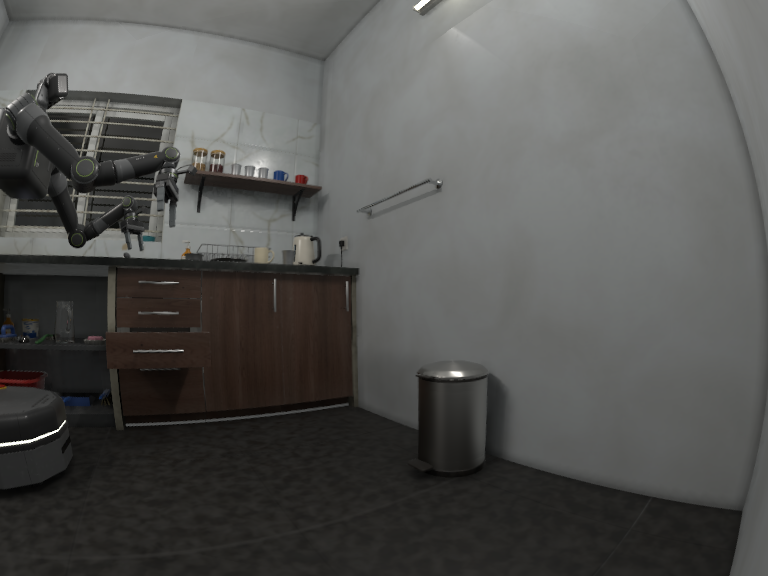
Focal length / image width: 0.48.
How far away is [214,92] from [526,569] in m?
3.002

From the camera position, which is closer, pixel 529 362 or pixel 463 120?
pixel 529 362

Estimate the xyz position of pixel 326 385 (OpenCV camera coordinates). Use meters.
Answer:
(-0.323, 0.548, 1.994)

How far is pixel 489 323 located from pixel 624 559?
3.066 ft

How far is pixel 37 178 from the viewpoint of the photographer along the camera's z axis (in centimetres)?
82.1

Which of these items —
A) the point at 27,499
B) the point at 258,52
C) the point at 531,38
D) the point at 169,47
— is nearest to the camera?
the point at 27,499

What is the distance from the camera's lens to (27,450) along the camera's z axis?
2.107 feet

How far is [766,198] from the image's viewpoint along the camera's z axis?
435 mm

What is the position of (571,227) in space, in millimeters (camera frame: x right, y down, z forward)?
(592, -191, 1044)

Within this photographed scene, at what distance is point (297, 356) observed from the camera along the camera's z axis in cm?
190.9

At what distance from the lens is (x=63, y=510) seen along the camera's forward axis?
0.610 metres

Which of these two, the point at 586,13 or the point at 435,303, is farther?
the point at 435,303

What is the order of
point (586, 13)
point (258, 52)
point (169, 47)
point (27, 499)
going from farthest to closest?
point (258, 52) → point (169, 47) → point (586, 13) → point (27, 499)

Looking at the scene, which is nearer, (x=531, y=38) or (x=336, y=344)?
(x=531, y=38)

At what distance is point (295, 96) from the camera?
8.409 feet

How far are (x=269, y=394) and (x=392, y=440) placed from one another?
2.331ft

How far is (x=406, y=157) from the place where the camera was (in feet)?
5.773

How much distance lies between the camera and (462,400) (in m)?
1.121

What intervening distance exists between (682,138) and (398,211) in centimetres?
132.7

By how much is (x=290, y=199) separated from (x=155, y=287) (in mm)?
1256

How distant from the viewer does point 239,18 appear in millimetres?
2045

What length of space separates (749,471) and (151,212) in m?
3.130

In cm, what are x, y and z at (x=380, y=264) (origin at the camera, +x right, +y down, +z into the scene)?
(-1.8, -12.4, 193.2)
